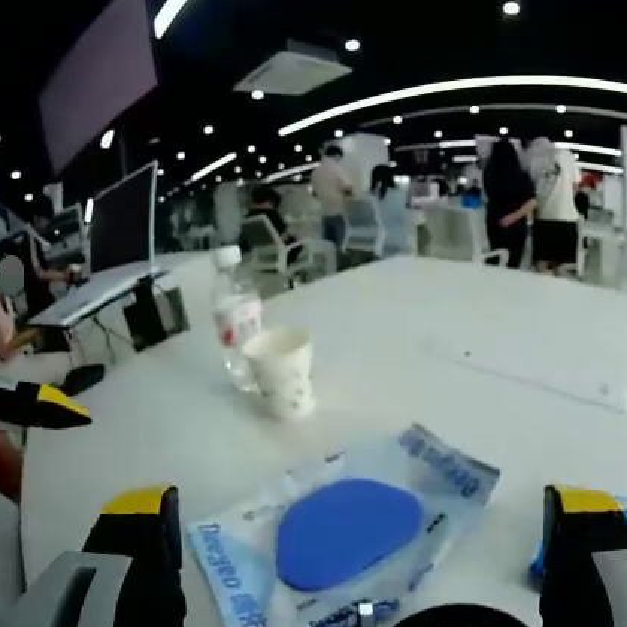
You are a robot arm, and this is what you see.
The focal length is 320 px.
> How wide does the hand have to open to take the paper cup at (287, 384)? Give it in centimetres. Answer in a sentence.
A gripper closing on the paper cup at (287, 384) needs an opening of about 5.6 cm.
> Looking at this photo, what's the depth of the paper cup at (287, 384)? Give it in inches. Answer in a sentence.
Along the camera's viewing axis, the paper cup at (287, 384) is 11.8 in out.
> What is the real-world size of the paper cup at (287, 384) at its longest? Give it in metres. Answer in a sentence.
The estimated length of the paper cup at (287, 384) is 0.096 m.
